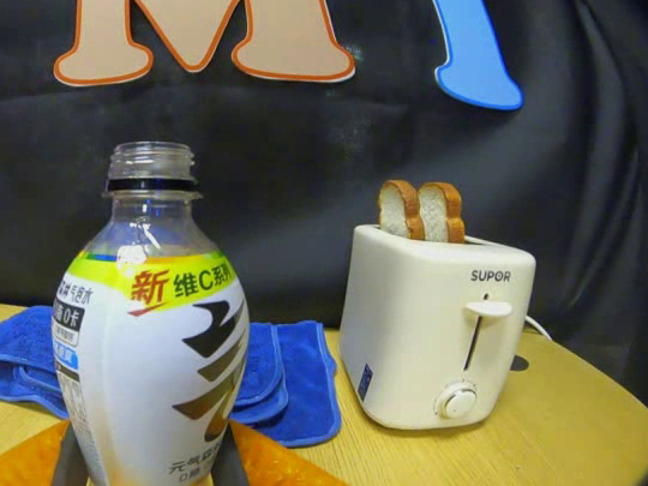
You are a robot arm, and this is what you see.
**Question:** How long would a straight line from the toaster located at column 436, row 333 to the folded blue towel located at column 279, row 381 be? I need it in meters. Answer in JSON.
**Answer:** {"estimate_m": 0.13}

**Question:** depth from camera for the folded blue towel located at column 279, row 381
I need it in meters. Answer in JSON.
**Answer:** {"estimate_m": 0.30}

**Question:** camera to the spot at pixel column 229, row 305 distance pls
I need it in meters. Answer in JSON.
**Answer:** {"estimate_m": 0.09}

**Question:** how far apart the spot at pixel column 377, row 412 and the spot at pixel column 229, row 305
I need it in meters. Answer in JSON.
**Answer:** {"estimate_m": 0.23}

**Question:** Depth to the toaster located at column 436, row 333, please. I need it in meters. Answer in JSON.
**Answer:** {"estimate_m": 0.25}

